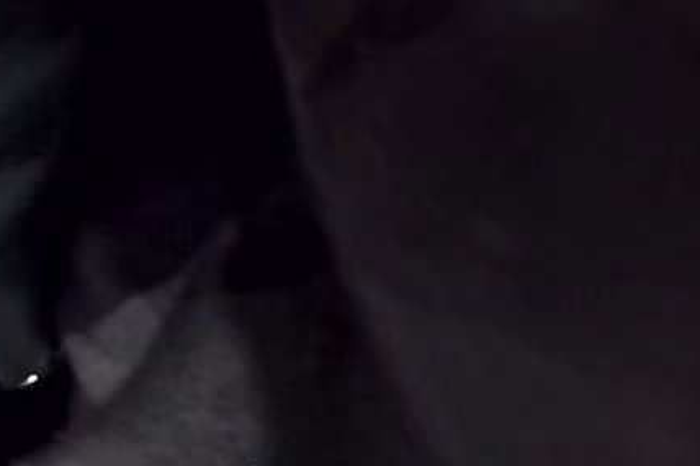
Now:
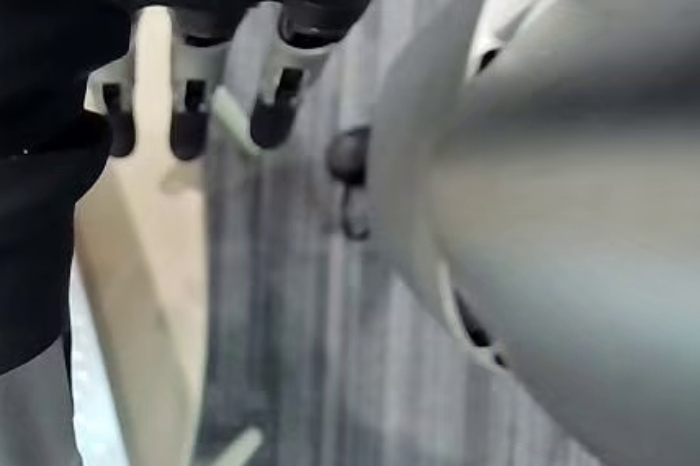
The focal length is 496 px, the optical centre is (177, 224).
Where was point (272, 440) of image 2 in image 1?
out of view
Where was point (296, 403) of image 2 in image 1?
out of view
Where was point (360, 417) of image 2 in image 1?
out of view
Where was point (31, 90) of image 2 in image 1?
on the gripper
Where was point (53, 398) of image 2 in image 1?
on the gripper
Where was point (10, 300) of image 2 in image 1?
on the gripper
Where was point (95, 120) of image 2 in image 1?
on the gripper
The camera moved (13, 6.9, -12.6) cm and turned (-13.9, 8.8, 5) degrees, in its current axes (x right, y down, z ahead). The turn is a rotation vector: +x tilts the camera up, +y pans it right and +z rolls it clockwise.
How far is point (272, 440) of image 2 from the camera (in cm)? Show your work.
Same point in image 1: out of view, so can't triangulate
Depth ≈ 61.7 cm
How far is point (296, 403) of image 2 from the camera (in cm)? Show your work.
Same point in image 1: out of view, so can't triangulate
Depth ≈ 61.1 cm
